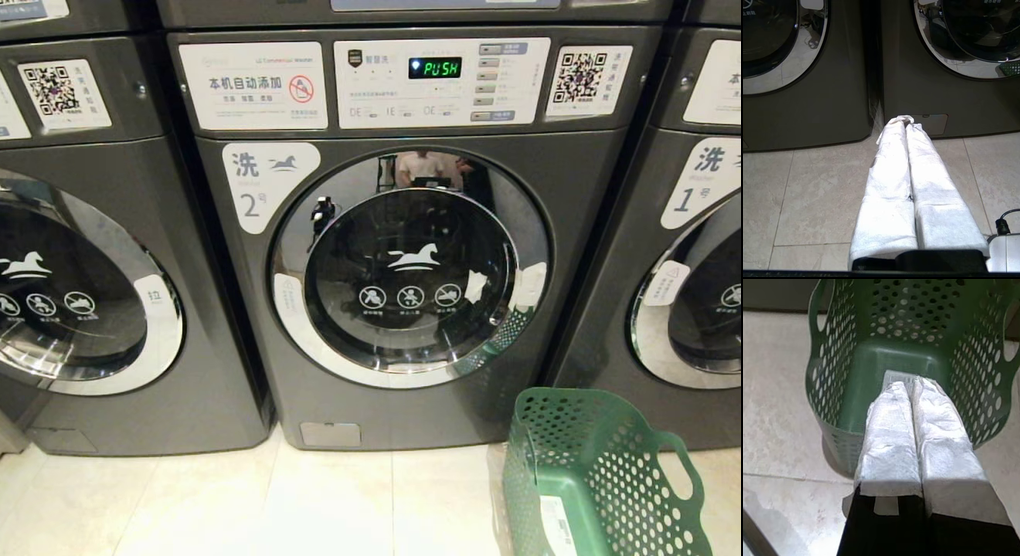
[request] Camera-to-surface at (805, 527) range?
A) 2.157 meters B) 1.241 meters C) 0.714 meters D) 3.748 meters
[reply] C
[request] Going by depth from the camera, is the surface at (841, 389) the nearer one relative to the surface at (979, 411)?
A) No B) Yes
[reply] A
[request] I want to know how far the surface at (777, 320) is from the camera.
A) 0.245 meters B) 0.378 meters C) 0.899 meters D) 0.582 meters
[reply] C
[request] What's the z-distance of the surface at (805, 426) from the camera?
A) 0.560 meters B) 0.279 meters C) 0.794 meters D) 0.395 meters
[reply] C
[request] Length of the straight line joining the surface at (805, 527) and the surface at (777, 320)?
A) 0.473 meters B) 0.107 meters C) 0.225 meters D) 0.996 meters
[reply] A
[request] What is the distance between the camera and the surface at (759, 521)?
A) 0.163 meters B) 0.341 meters C) 0.714 meters
[reply] C
